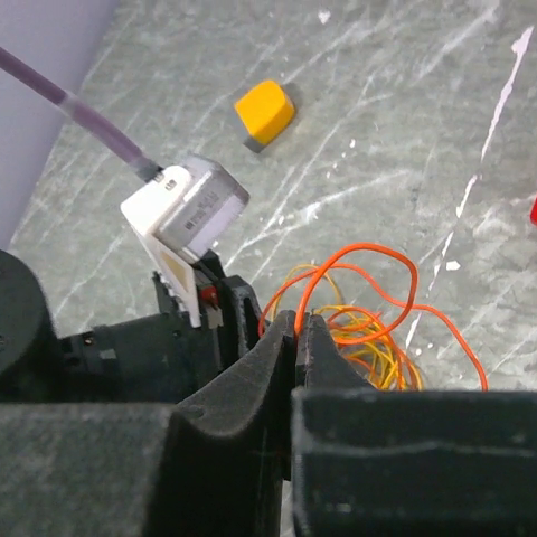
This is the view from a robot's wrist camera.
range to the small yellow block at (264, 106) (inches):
16
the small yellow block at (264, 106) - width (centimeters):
4
